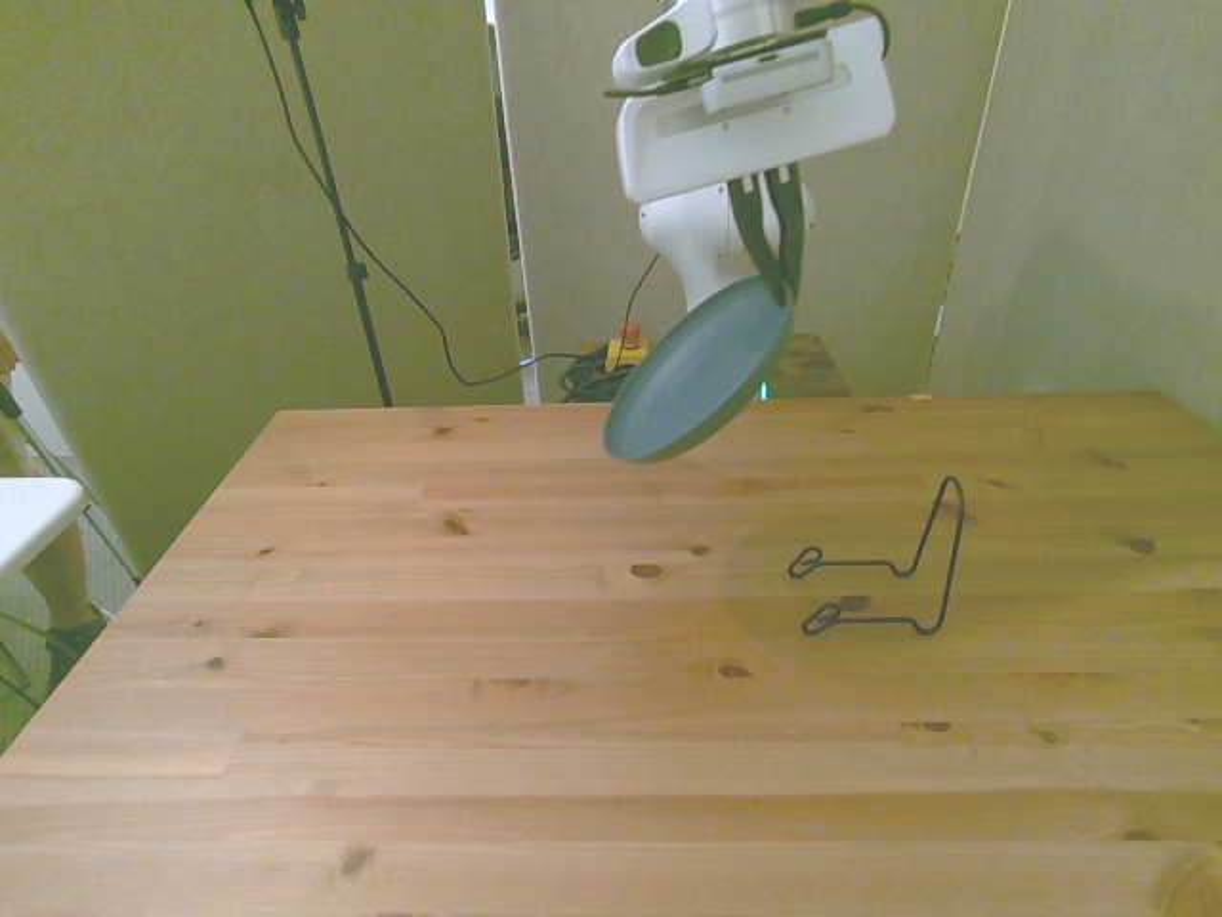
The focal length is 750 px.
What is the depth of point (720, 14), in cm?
48.3
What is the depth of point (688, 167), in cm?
52.9
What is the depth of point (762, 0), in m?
0.481
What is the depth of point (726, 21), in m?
0.484
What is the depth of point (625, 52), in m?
0.494
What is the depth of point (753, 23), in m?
0.484
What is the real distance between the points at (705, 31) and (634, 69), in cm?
5.1
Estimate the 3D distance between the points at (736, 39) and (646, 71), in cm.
6.1
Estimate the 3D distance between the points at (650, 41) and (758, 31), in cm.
7.0
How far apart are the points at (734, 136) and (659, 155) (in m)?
0.054
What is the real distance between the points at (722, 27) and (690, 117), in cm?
5.8
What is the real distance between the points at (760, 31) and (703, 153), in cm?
8.1
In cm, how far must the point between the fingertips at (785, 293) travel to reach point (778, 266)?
2.5
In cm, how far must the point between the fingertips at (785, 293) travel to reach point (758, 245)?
4.5
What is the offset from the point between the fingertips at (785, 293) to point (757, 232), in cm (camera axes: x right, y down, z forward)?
-2.7, -3.9, -2.5
